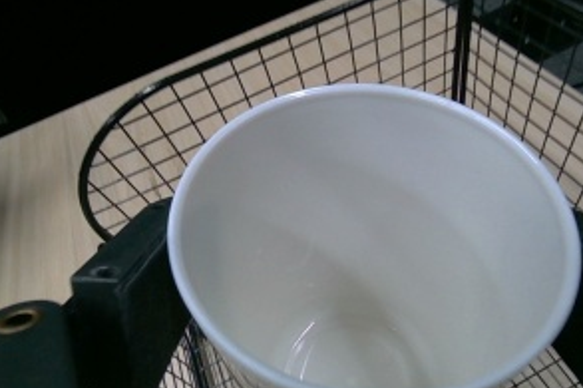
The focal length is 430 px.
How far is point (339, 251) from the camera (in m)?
0.120
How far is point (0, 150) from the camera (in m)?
0.439
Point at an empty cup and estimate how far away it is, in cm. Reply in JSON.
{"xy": [371, 247], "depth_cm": 11.9}
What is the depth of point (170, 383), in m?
0.261
